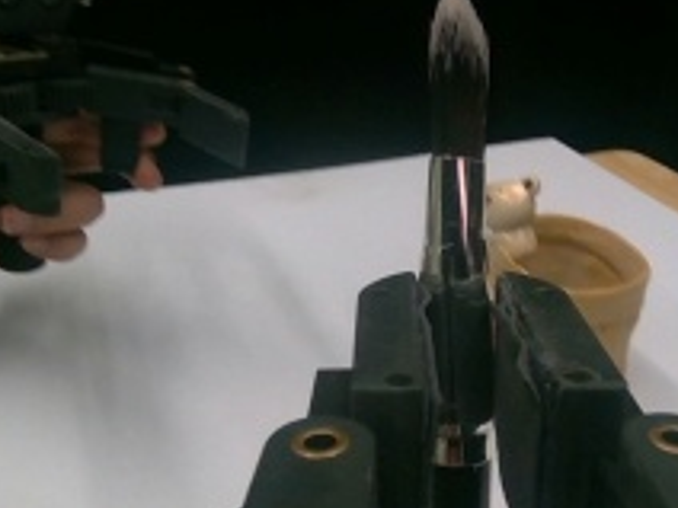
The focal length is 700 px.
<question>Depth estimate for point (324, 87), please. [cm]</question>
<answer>113.6 cm</answer>
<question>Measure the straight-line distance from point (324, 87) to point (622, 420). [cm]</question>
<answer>110.5 cm</answer>
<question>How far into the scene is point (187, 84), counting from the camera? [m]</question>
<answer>0.335 m</answer>
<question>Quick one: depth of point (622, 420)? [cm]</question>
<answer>6.9 cm</answer>
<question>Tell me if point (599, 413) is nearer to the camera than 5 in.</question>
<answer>yes</answer>
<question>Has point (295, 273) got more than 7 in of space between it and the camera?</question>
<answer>yes</answer>
